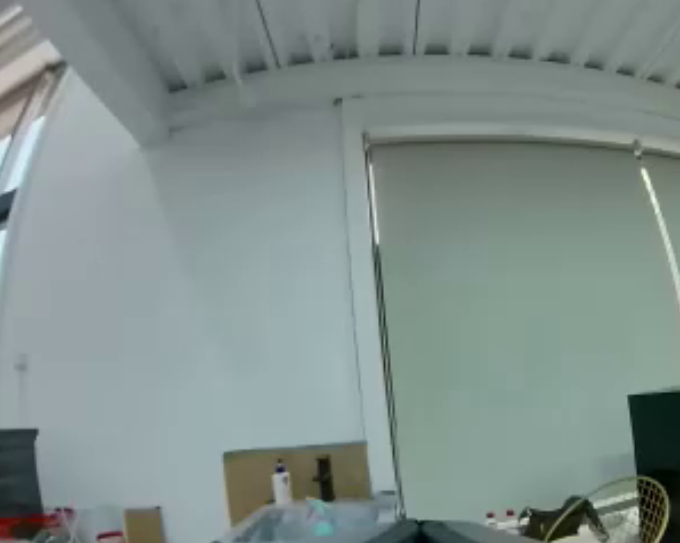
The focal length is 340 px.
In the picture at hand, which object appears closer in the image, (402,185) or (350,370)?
(350,370)

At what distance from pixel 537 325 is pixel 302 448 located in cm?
122.9

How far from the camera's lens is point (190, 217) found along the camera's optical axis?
174.6cm

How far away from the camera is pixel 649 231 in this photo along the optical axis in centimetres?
156.8

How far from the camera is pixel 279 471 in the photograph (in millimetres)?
1176

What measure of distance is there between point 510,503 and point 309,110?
2.239 m

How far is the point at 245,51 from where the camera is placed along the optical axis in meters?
1.783

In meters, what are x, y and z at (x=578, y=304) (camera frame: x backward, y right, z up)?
(-1.475, 1.191, -0.122)

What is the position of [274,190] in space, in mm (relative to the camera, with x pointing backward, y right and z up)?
(-1729, -316, 394)

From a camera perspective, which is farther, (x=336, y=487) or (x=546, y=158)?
(x=546, y=158)

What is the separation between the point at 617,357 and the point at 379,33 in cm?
206.4

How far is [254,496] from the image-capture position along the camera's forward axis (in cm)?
123.4

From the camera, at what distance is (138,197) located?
1.852 metres

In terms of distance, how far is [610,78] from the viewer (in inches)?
65.71

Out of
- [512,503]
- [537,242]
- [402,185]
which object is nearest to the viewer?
[512,503]

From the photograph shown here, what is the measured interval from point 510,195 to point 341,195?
0.901 m

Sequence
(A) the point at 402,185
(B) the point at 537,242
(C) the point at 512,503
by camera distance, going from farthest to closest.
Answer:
(A) the point at 402,185, (B) the point at 537,242, (C) the point at 512,503

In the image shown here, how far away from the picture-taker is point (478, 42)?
5.524ft

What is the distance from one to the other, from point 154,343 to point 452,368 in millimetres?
1396

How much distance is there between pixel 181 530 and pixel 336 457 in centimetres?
81.5

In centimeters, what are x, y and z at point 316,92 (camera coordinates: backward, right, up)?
(-185.3, -15.0, 96.2)

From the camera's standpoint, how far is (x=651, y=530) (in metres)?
0.706

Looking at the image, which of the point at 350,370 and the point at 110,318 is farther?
the point at 110,318
